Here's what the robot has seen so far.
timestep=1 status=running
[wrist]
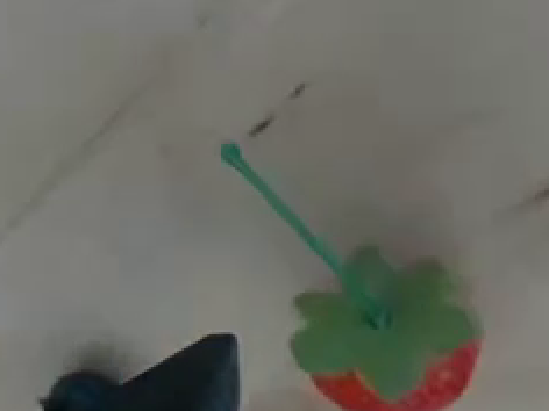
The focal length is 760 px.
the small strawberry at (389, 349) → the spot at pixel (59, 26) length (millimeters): 63
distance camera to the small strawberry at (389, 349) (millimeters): 104
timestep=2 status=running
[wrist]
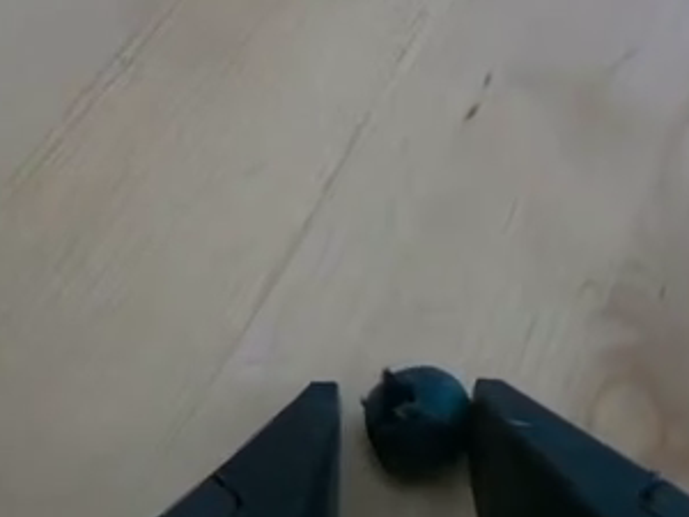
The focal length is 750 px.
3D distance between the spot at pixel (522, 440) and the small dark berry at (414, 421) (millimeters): 20
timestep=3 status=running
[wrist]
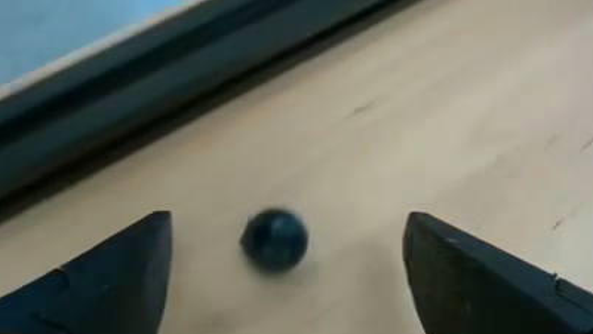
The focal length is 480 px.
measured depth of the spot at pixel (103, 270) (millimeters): 71
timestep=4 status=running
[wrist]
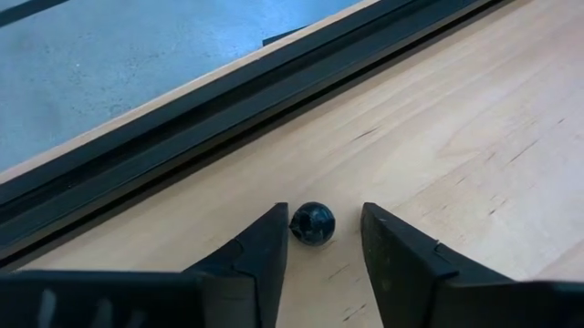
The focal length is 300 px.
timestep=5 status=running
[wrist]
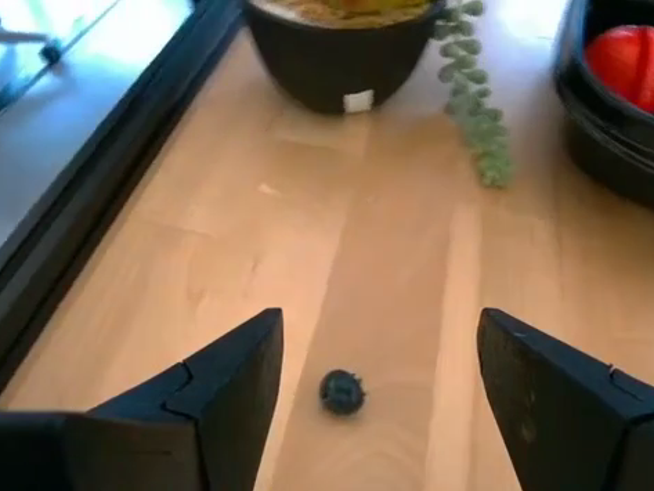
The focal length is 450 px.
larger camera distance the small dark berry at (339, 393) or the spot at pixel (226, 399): small dark berry at (339, 393)
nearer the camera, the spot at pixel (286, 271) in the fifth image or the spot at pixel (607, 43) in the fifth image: spot at pixel (286, 271) in the fifth image
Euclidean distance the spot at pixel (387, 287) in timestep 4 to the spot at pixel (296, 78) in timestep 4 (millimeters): 76
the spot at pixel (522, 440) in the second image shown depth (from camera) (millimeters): 81
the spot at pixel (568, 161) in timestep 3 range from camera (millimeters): 136
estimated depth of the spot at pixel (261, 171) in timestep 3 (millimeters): 123
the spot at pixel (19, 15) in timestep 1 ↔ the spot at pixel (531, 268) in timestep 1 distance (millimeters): 83
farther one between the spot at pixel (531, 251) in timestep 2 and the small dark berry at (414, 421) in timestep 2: spot at pixel (531, 251) in timestep 2
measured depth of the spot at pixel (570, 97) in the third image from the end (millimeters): 144
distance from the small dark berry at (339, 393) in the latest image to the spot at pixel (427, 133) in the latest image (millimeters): 145
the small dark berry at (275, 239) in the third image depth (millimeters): 109
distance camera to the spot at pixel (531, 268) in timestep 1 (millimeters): 115
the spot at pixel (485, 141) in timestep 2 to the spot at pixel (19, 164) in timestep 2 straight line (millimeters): 76
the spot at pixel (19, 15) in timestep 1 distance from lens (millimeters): 106
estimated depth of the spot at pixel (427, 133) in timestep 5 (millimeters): 233
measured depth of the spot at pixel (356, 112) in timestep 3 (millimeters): 133
